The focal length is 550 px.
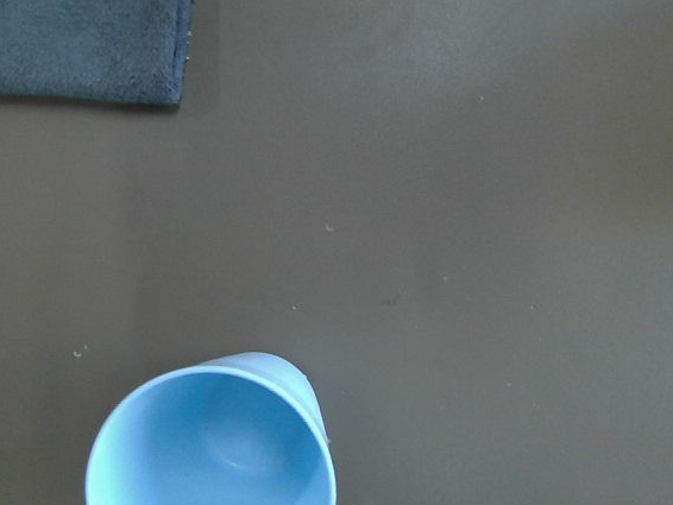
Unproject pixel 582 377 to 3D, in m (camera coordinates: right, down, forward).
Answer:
(0.110, 0.056, 0.248)

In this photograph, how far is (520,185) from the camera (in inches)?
9.85

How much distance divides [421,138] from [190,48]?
11.6 cm

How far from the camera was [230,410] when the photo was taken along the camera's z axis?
0.824ft

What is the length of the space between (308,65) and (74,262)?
0.142m

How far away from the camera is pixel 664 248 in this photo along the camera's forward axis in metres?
0.248

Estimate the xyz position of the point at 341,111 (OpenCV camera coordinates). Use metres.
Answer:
(0.002, -0.065, 0.253)

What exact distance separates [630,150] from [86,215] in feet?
0.826

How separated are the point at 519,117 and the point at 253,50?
0.126 meters

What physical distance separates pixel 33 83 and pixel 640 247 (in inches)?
11.19

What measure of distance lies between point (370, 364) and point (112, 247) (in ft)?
0.430

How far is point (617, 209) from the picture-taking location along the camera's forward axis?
249mm

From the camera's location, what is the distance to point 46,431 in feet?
0.837

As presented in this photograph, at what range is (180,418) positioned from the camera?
0.775 feet

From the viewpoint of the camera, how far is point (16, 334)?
10.07 inches

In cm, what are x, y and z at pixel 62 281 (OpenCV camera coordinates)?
(-12.8, 1.3, 25.6)

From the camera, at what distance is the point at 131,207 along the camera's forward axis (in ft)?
0.837

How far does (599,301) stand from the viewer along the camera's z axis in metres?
0.248
